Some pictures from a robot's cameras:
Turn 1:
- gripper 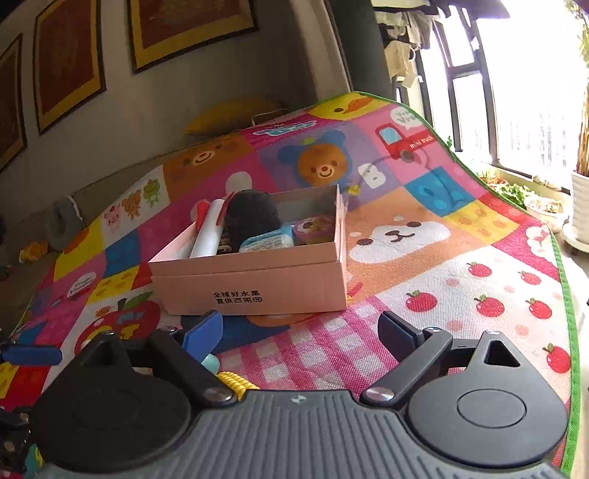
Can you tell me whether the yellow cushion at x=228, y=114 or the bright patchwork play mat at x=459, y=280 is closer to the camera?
The bright patchwork play mat.

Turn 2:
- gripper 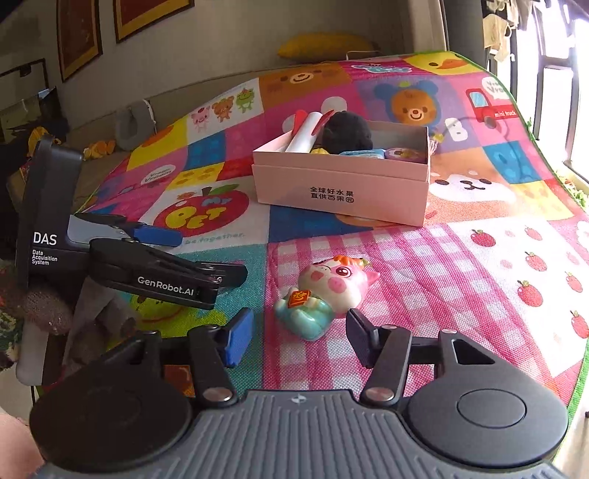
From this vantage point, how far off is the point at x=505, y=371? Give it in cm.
Roughly 5.3 centimetres.

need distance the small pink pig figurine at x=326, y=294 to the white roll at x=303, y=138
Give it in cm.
Roughly 26.3 centimetres.

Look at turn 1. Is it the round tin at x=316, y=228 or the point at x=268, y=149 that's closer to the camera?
The round tin at x=316, y=228.

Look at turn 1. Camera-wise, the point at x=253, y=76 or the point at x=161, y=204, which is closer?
The point at x=161, y=204.

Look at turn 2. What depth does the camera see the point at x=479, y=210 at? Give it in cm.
Roughly 28.5 centimetres.

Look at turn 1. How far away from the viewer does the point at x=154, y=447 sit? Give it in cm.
Roughly 3.5 centimetres.

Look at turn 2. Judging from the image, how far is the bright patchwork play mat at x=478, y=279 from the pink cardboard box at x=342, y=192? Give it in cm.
Roughly 16.1 centimetres.

